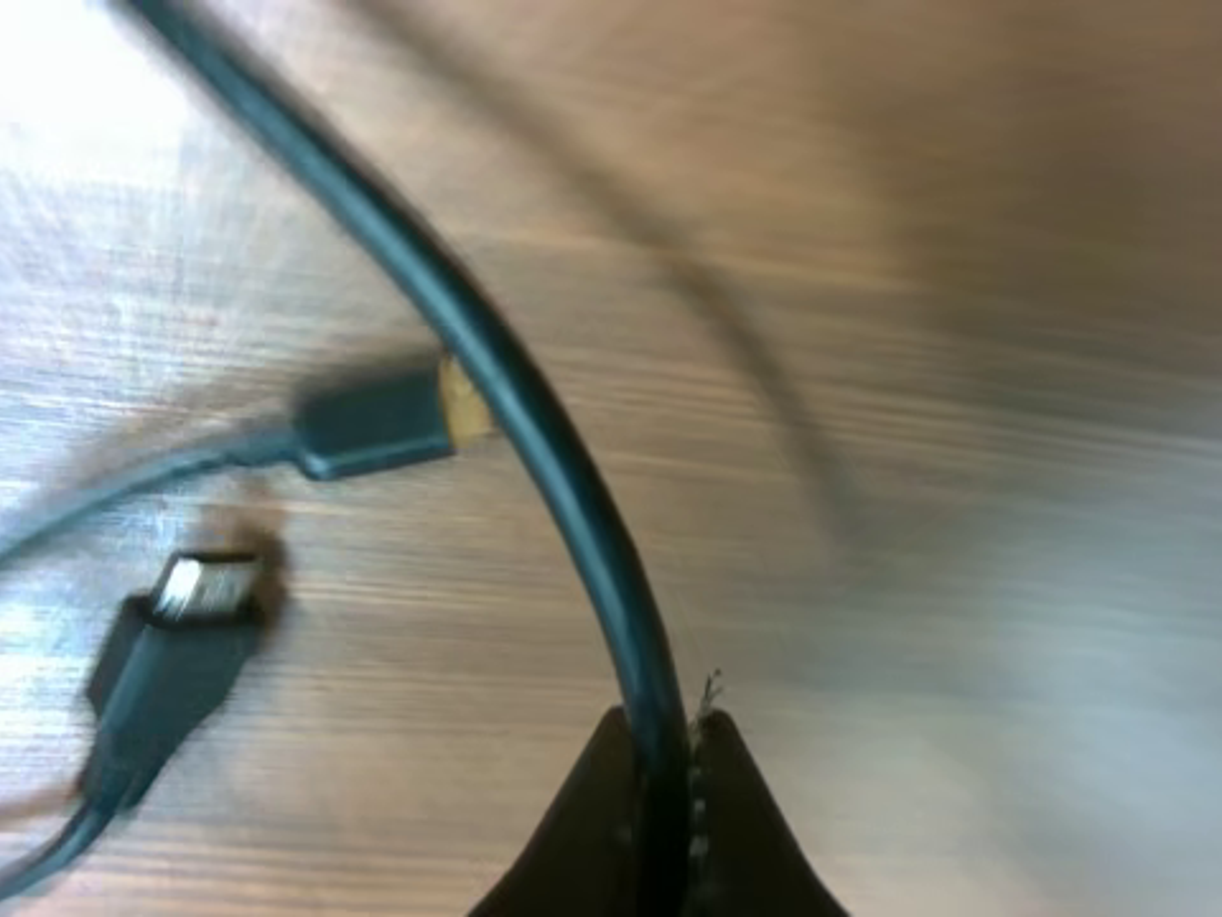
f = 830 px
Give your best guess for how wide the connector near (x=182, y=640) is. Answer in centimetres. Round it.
2 centimetres.
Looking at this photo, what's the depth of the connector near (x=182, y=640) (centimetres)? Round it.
15 centimetres.
